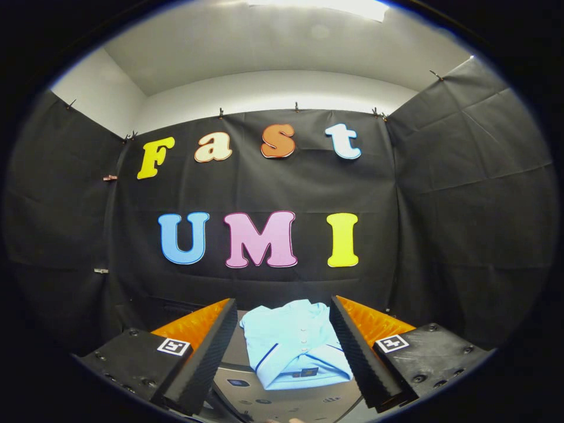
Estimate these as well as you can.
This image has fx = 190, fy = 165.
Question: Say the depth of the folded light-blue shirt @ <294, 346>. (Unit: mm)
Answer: 299 mm, roughly.

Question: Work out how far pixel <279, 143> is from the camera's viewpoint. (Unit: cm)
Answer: 102.5 cm, roughly.

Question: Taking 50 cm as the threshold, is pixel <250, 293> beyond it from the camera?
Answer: Yes.

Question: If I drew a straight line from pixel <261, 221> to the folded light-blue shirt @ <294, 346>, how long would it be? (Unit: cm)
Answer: 69.8 cm or so.

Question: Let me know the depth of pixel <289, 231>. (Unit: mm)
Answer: Roughly 907 mm.

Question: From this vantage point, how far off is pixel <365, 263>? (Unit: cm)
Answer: Pixel <365, 263> sits about 85.3 cm away.

